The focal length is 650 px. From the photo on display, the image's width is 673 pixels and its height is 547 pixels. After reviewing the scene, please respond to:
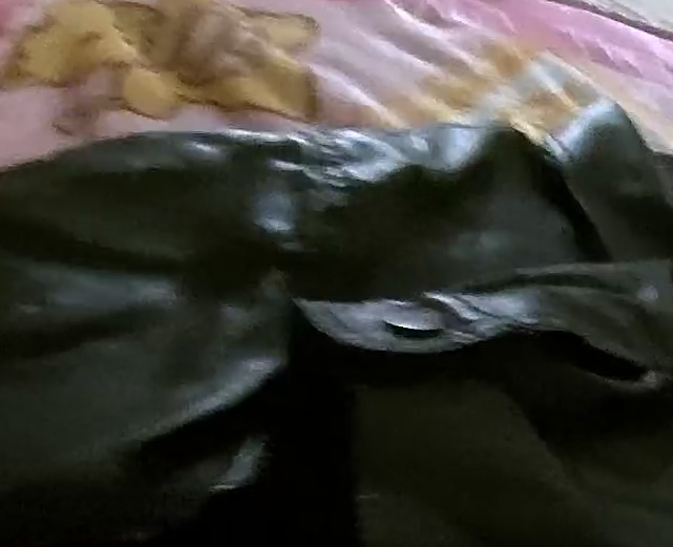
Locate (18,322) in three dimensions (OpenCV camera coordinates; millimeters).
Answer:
(-96, 11, 179)

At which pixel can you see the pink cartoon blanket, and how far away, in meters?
(190, 37), 0.379 meters

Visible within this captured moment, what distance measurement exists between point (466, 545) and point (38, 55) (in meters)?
0.367

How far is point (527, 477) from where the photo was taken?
0.142 metres

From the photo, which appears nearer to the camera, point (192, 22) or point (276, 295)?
point (276, 295)

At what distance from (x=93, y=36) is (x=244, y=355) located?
0.957 ft

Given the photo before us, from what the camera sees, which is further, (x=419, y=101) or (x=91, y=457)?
(x=419, y=101)

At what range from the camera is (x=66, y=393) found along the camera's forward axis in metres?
0.160

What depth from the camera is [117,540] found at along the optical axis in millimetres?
135

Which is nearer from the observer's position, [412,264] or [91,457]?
[91,457]

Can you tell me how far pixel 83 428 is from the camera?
0.149m

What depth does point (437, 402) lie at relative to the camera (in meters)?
0.151

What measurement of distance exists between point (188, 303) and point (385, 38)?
1.025 feet

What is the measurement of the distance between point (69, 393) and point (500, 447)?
0.366 feet

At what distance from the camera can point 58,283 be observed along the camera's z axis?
0.194 metres

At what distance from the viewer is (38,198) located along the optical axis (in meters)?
0.219

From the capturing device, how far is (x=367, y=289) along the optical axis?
214 mm

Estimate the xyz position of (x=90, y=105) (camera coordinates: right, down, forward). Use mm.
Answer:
(-125, -92, 312)
